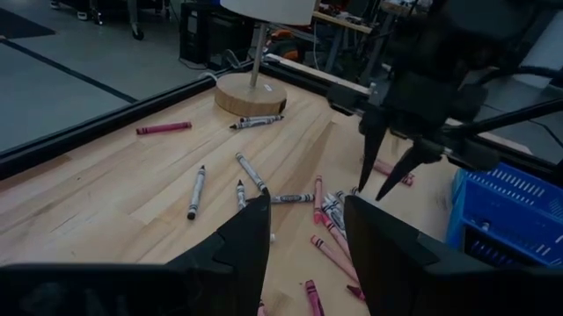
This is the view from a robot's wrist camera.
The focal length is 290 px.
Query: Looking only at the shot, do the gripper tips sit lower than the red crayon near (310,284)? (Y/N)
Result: N.
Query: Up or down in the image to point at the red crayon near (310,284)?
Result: Down in the wrist-cam view.
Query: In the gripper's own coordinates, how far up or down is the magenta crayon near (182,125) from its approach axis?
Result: It's 4.6 cm down in the gripper's frame.
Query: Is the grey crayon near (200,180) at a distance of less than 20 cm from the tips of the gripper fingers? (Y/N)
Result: N.
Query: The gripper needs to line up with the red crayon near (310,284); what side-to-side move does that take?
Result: It comes to 1.5 cm right.
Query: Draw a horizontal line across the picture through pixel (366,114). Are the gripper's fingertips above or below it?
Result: In the picture, the gripper's fingertips are below pixel (366,114).
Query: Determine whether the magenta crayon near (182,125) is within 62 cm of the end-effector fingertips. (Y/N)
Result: Y.
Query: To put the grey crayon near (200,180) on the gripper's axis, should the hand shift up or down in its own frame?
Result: You'd move down.
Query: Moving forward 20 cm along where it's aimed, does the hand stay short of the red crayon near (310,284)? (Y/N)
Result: N.
